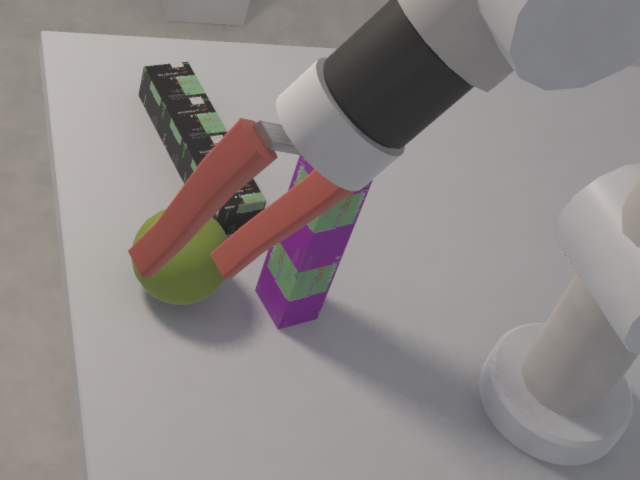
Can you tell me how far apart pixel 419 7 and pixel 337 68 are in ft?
0.189

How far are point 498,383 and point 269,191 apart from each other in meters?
0.294

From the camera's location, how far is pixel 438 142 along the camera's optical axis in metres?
1.278

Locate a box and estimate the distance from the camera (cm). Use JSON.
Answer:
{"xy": [192, 133], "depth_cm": 113.4}

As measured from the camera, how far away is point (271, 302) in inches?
41.40

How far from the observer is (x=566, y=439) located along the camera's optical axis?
100.6cm

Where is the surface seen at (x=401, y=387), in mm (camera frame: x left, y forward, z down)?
(-70, 1044, 127)

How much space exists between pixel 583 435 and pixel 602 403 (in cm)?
3.5

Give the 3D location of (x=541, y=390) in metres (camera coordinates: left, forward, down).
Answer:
(-0.186, 1.018, 0.126)

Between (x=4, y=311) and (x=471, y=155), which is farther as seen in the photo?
(x=4, y=311)

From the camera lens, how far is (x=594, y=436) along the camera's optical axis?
1.016 meters

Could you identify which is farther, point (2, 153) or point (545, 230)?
point (2, 153)

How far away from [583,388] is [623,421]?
0.223 ft

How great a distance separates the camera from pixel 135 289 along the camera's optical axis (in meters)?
1.043

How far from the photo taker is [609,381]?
0.991 m

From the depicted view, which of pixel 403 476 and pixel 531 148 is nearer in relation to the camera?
pixel 403 476

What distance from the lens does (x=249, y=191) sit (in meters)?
1.101

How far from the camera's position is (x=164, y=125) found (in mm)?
1160
